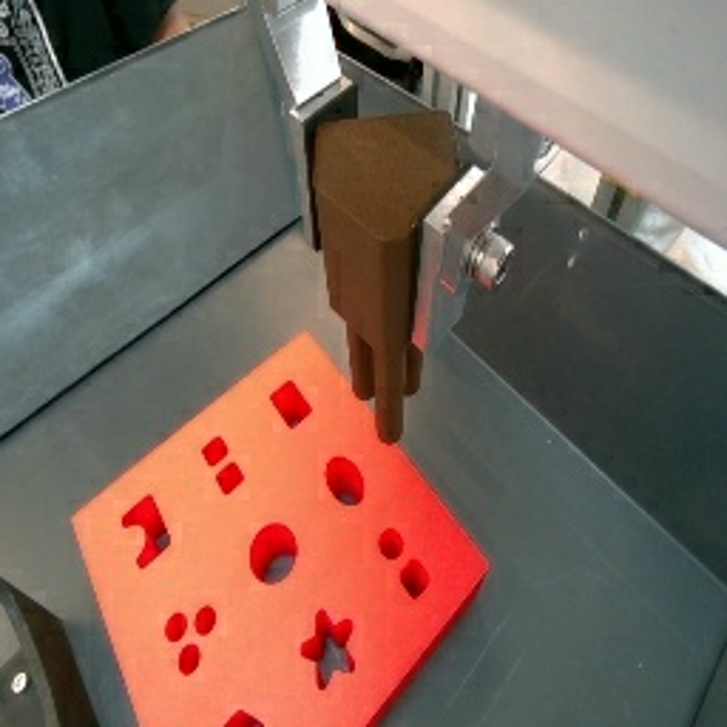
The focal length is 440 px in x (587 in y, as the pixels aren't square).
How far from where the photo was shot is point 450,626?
32.2cm

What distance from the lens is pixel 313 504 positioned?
0.343 m

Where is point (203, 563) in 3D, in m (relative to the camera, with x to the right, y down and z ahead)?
(-0.112, 0.110, 0.323)

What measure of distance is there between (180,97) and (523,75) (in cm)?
54.1

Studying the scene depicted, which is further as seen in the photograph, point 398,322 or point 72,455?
point 72,455

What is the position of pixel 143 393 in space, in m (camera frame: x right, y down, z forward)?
(-0.220, 0.023, 0.458)

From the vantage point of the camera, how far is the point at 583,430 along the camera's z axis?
1.326 feet

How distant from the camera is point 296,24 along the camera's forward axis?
0.120 m

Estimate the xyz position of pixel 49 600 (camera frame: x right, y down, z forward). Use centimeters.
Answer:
(-25.2, 14.7, 36.1)

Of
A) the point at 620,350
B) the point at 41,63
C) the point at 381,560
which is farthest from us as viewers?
the point at 41,63

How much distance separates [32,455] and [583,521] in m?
0.514

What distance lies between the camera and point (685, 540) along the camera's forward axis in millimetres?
364

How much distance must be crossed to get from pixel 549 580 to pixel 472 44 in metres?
0.360

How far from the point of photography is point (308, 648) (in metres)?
0.301

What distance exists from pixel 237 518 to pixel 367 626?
116 mm

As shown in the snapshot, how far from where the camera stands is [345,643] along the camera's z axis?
1.022ft

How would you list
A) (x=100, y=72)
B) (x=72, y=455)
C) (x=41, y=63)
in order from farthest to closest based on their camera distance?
(x=41, y=63) → (x=100, y=72) → (x=72, y=455)

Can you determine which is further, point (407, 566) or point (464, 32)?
point (407, 566)

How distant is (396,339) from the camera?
0.134 meters

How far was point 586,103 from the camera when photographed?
0.213 ft

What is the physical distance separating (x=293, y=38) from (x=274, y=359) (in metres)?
0.306

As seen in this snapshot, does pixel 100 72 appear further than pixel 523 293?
Yes

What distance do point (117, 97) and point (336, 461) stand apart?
1.296 ft
